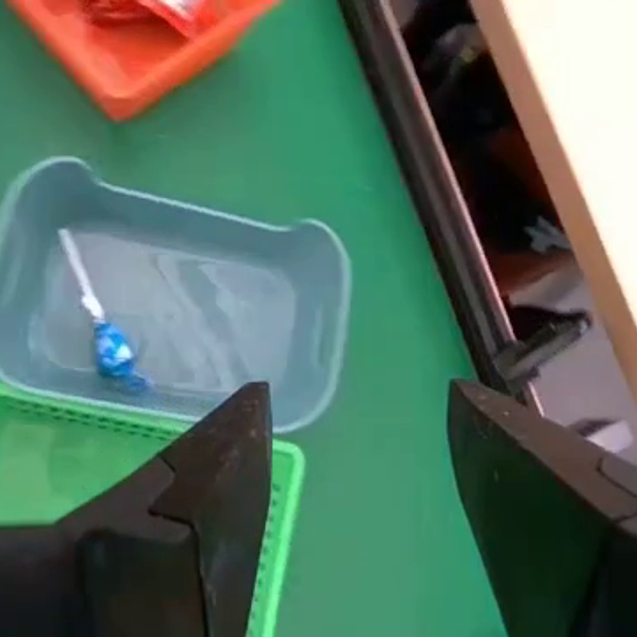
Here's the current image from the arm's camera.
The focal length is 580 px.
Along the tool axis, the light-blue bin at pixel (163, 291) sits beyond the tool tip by 0.20m.
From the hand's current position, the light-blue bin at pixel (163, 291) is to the left.
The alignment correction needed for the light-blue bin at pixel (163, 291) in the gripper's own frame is 0.08m to the left and 0.04m down.
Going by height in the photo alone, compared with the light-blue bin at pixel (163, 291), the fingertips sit lower.
